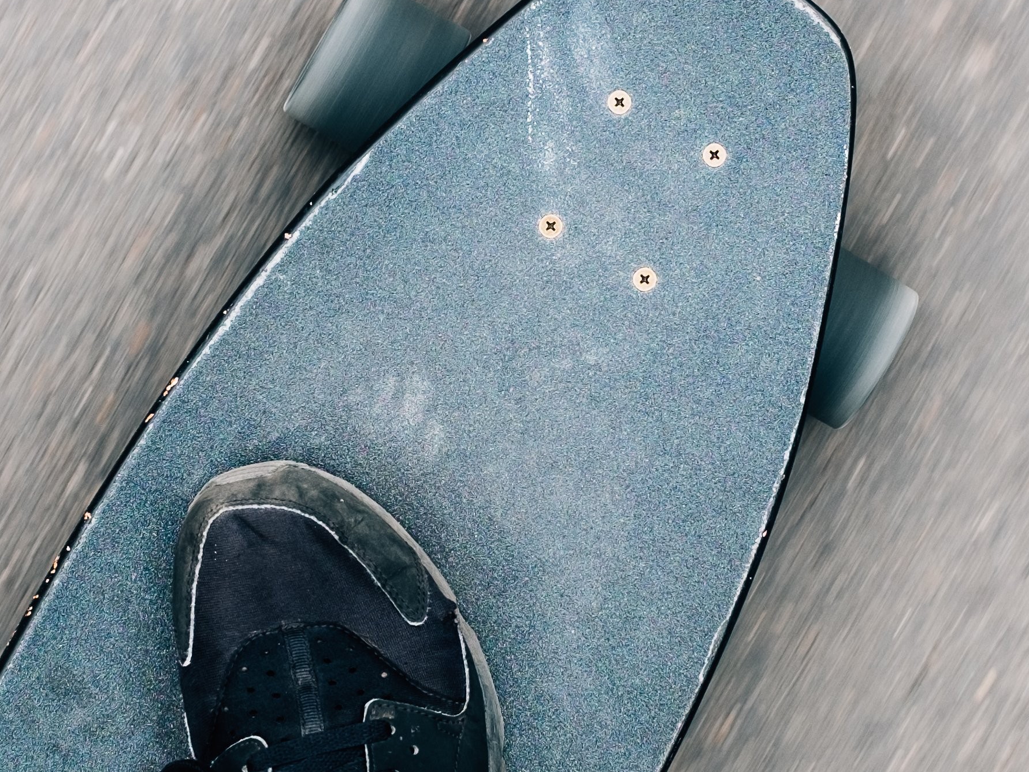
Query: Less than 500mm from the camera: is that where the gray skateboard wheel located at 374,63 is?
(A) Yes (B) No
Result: (B)
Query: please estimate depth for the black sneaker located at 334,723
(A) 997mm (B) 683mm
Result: (B)
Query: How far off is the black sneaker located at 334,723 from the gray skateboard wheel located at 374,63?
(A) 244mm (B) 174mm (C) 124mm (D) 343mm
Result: (A)
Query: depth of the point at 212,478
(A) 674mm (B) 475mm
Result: (A)
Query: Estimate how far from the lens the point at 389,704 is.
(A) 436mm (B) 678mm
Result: (B)
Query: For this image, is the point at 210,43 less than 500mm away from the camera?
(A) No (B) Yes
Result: (A)
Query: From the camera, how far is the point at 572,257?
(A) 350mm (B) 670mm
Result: (B)
